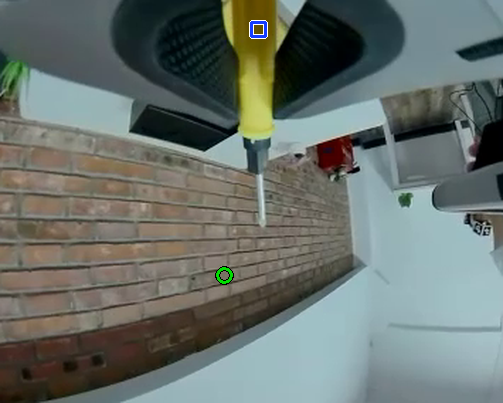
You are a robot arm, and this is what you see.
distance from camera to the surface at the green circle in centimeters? 79 centimeters
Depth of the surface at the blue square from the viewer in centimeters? 10 centimeters
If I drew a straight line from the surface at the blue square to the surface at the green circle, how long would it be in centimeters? 79 centimeters
